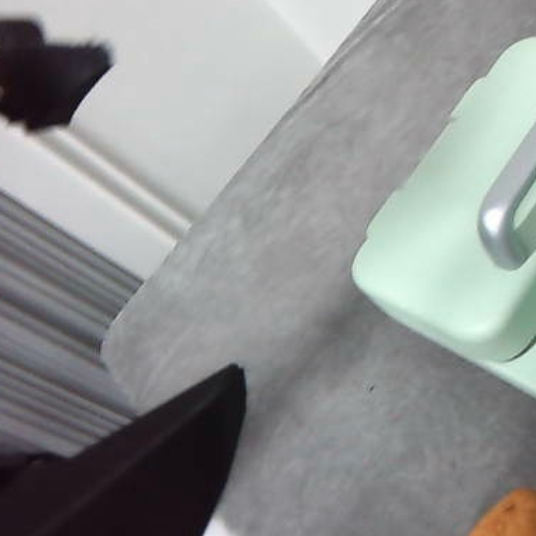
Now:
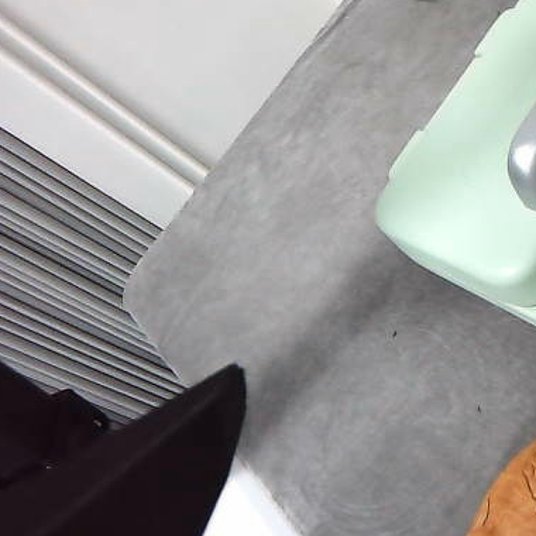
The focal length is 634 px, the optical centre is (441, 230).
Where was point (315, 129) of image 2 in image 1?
[297, 185]
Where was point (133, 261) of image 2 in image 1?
[113, 313]
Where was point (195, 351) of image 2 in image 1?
hidden
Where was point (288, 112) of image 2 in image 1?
[271, 168]
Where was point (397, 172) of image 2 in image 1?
[373, 231]
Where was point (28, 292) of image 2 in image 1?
[4, 346]
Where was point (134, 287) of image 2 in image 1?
[113, 341]
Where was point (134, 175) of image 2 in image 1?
[116, 227]
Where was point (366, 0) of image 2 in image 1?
[348, 62]
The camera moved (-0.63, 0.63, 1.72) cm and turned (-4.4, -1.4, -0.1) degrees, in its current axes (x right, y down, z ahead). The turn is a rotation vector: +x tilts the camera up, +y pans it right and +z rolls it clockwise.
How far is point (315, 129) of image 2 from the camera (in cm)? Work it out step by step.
Match in image 1: (297, 185)
Lens distortion: small
Without the rotation = (297, 185) rotated by (4.4, 1.4, 0.1) degrees = (312, 136)
Disparity in y = 136 - 129 = 7 px, too small to triangulate
Depth ~ 76.6 cm
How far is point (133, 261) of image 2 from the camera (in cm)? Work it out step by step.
Match in image 1: (113, 313)
Lens distortion: small
Without the rotation = (113, 313) rotated by (4.4, 1.4, 0.1) degrees = (134, 263)
Disparity in y = 263 - 261 = 2 px, too small to triangulate
Depth ~ 154.4 cm
